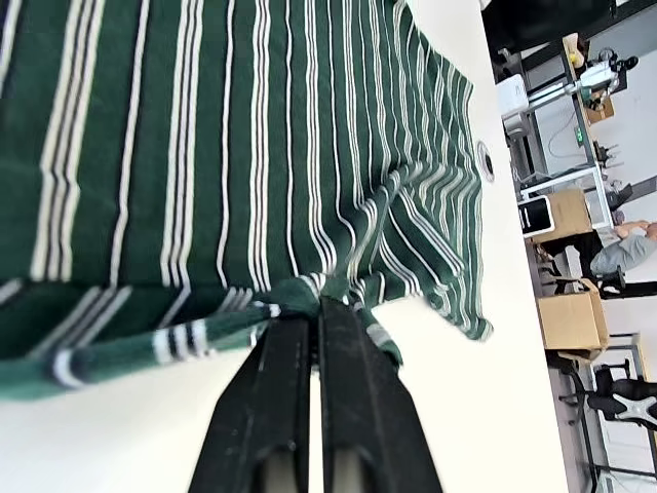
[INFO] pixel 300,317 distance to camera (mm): 86
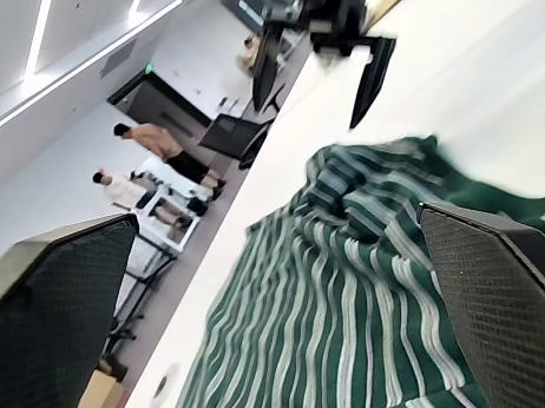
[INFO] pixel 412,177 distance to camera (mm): 325
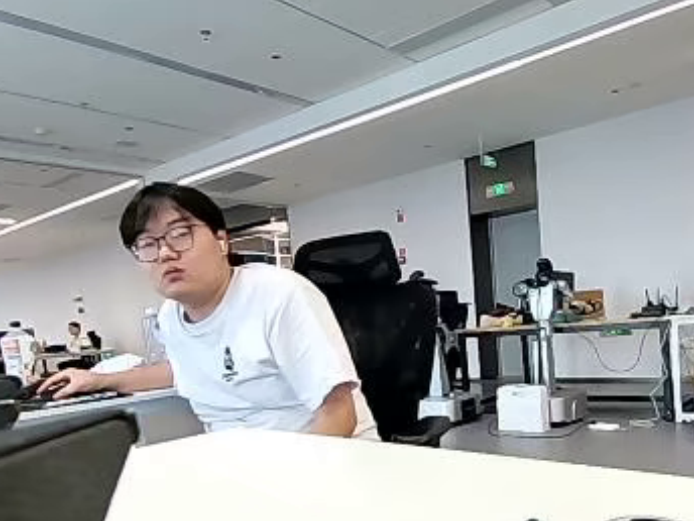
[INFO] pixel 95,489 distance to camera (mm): 84
